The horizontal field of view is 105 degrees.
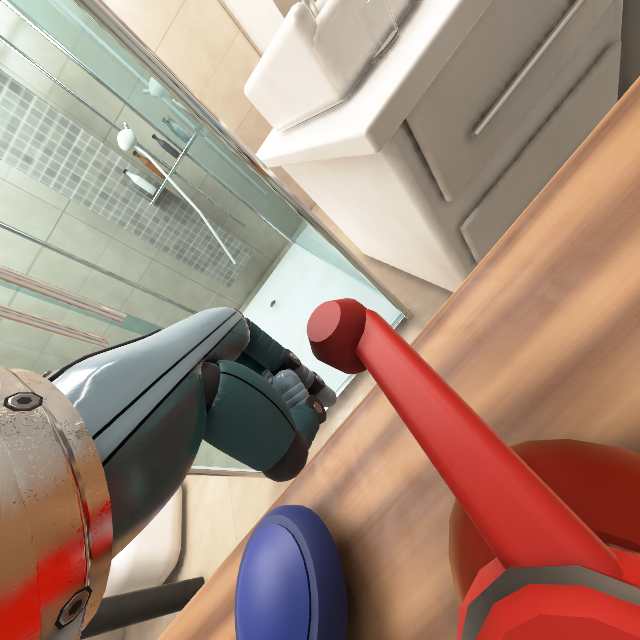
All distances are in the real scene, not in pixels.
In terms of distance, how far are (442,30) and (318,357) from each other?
58.3 cm

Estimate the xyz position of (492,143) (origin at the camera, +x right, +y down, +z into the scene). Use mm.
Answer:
(429, -439, 608)

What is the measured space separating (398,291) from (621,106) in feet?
3.60

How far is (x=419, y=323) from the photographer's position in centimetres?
111.9

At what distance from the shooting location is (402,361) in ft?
0.30

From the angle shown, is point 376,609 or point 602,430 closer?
point 602,430

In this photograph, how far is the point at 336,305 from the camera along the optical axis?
0.379 feet

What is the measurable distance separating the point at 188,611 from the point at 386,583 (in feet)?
0.89

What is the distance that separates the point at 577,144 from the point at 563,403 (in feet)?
3.44

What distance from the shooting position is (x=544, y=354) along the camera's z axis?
0.540ft

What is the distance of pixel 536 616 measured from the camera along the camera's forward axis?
1.77 inches

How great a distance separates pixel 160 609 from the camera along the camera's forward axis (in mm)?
1155

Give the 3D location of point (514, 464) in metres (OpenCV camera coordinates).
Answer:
(0.048, 0.036, 0.061)

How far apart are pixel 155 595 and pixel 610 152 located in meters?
2.02

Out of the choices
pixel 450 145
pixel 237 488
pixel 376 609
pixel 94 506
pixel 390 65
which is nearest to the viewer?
pixel 94 506

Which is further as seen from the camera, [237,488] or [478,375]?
[237,488]

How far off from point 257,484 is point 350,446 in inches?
56.83

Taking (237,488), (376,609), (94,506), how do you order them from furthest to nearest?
(237,488)
(376,609)
(94,506)

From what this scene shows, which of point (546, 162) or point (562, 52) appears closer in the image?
point (562, 52)

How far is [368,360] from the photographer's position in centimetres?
10.2

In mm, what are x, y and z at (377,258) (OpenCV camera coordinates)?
(339, -363, 1440)

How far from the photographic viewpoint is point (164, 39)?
161.3 cm

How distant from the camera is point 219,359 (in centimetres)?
8.5
